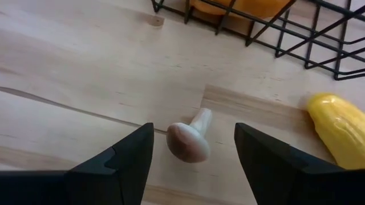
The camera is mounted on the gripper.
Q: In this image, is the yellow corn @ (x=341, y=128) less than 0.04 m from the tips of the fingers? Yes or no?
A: No.
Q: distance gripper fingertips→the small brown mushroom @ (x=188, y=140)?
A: 0.8 cm.
